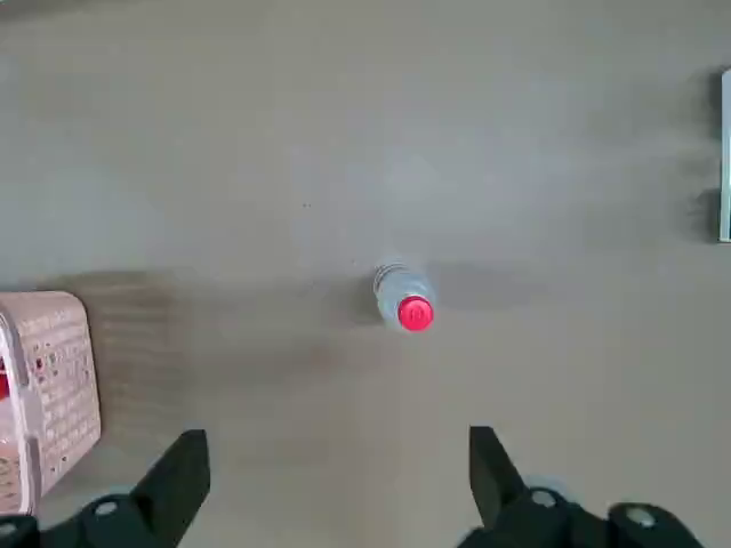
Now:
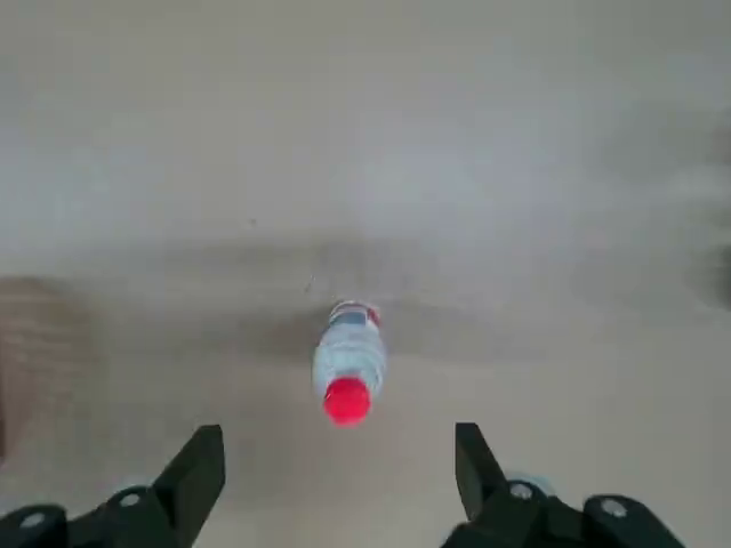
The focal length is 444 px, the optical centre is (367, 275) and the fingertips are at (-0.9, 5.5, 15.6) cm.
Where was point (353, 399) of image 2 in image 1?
[420, 309]
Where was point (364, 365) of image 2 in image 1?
[423, 291]
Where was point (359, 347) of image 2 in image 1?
[413, 280]
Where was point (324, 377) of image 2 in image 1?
[391, 304]
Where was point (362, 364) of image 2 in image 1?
[421, 291]
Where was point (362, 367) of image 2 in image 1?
[422, 292]
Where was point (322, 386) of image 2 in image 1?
[390, 311]
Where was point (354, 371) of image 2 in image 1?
[415, 293]
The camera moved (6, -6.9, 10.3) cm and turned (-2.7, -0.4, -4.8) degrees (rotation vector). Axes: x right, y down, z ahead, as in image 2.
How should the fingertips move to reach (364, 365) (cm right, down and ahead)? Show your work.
In image 1: (423, 291)
Lens distortion: small
With the camera's turn undone = (423, 291) rotated by (2.7, 0.4, 4.8) degrees = (425, 275)
Shift in y = 275 - 365 = -90 px
Pixels from centre = 275 - 275 = 0 px
Depth = (focal length * move down - pixels from centre * move ahead) / shift = (444 * (-6.9) - 0 * 10.3) / (-90) = (-3063.6 - 0) / (-90) = -3063.6 / (-90) = 34.0 cm
Right of the camera = (x - centre x) * depth / focal length = (364 - 367) * 34.0 / 444 = -0.2 cm
Down from the camera = (y - centre y) * depth / focal length = (365 - 275) * 34.0 / 444 = 6.9 cm
Offset = (right, down, depth) - fingertips = (-0.2, 6.9, 34.0) - (-0.9, 5.5, 15.6) = (0.7, 1.4, 18.4) cm
Between the fingers? no
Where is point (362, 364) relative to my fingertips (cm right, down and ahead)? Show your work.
In image 1: (421, 291)
Lens distortion: small
With the camera's turn undone = (421, 291) rotated by (2.7, 0.4, 4.8) degrees = (423, 275)
Shift in y = 275 - 364 = -89 px
Pixels from centre = 275 - 275 = 0 px
Depth = (focal length * move down - pixels from centre * move ahead) / shift = (444 * (-6.9) - 0 * 10.3) / (-89) = (-3063.6 - 0) / (-89) = -3063.6 / (-89) = 34.4 cm
Right of the camera = (x - centre x) * depth / focal length = (362 - 367) * 34.4 / 444 = -0.4 cm
Down from the camera = (y - centre y) * depth / focal length = (364 - 275) * 34.4 / 444 = 6.9 cm
Offset = (right, down, depth) - fingertips = (-0.4, 6.9, 34.4) - (-0.9, 5.5, 15.6) = (0.5, 1.4, 18.8) cm
Between the fingers? no
